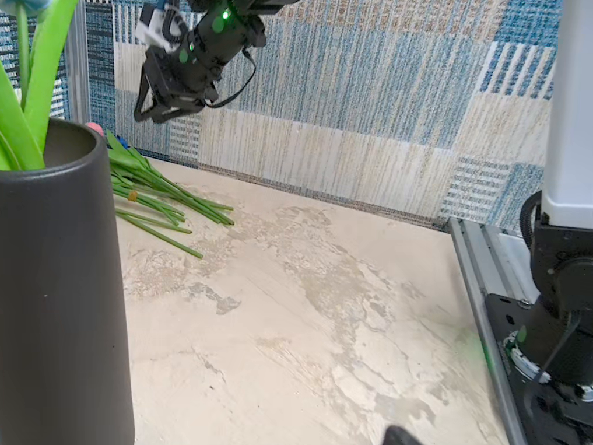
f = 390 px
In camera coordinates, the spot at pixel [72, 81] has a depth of 72.6 cm.
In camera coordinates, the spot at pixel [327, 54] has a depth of 65.6 cm.
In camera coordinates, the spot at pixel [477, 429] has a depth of 37.1 cm.
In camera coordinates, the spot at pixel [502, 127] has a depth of 66.5 cm.
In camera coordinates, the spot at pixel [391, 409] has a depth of 36.2 cm.
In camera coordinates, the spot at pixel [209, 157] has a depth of 76.6 cm.
